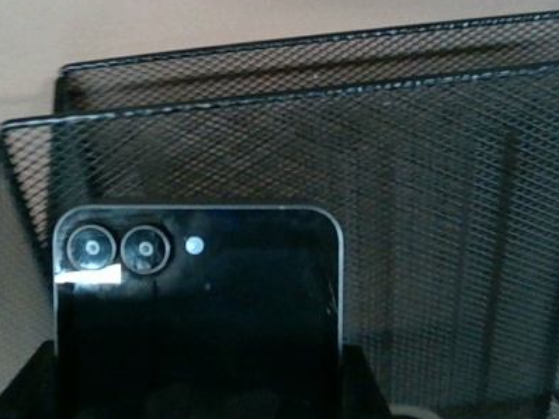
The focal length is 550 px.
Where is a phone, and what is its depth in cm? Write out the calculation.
Location: (200, 312)
Edge pixels: (58, 352), (340, 352)
Apparent span = 340 - 58 = 282 px
Real span ≈ 7.2 cm
Distance = focal length × real span / apparent span = 550 × 7.2 / 282 = 14.0 cm
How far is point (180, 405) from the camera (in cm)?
13.9
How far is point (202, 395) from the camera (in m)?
0.139
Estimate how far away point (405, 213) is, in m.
0.264
